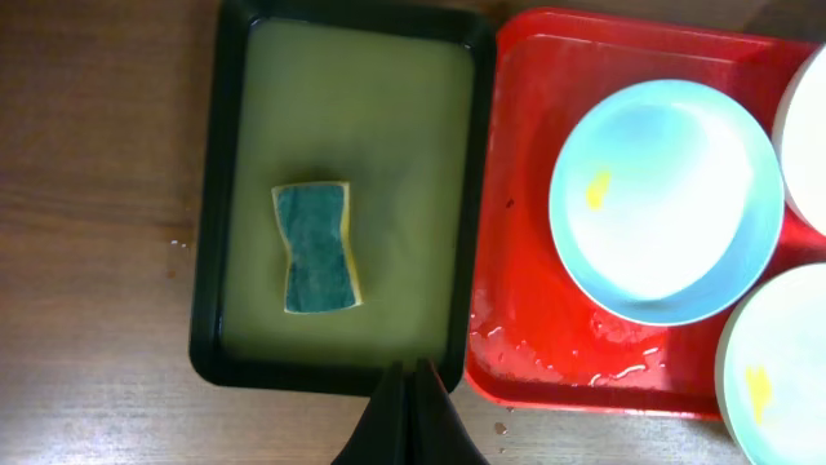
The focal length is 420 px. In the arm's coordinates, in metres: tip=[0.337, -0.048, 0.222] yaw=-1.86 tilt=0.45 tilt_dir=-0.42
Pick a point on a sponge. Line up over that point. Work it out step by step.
Sponge: pixel (311, 204)
Going straight down, the gripper lands at: (394, 276)
Error right in the picture: about -0.058 m
Error up in the picture: about 0.053 m
Picture right, in the arm's axes = (cos(yaw), sin(yaw)) = (cos(-1.86), sin(-1.86)) = (-0.285, -0.958)
Picture up, in the arm's axes = (-sin(yaw), cos(yaw)) = (0.958, -0.285)
Move = error right * picture right + error up * picture up = -0.058 * (-0.285, -0.958) + 0.053 * (0.958, -0.285) = (0.067, 0.040) m
Goal = tip + move = (0.337, -0.048) + (0.067, 0.040) = (0.404, -0.008) m
Distance to move = sqrt(0.067^2 + 0.040^2) = 0.078 m
Lined up before moving (within 0.02 m)? 0.078 >= 0.02, so no
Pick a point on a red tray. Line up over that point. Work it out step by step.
Red tray: pixel (560, 355)
Going straight down, the gripper lands at: (394, 276)
Error right in the picture: about 0.134 m
Error up in the picture: about -0.064 m
Picture right, in the arm's axes = (cos(yaw), sin(yaw)) = (cos(-1.86), sin(-1.86)) = (-0.285, -0.958)
Picture up, in the arm's axes = (-sin(yaw), cos(yaw)) = (0.958, -0.285)
Move = error right * picture right + error up * picture up = 0.134 * (-0.285, -0.958) + (-0.064) * (0.958, -0.285) = (-0.100, -0.110) m
Goal = tip + move = (0.337, -0.048) + (-0.100, -0.110) = (0.237, -0.158) m
Distance to move = sqrt((-0.100)^2 + (-0.110)^2) = 0.149 m
Lined up before moving (within 0.02 m)? 0.149 >= 0.02, so no
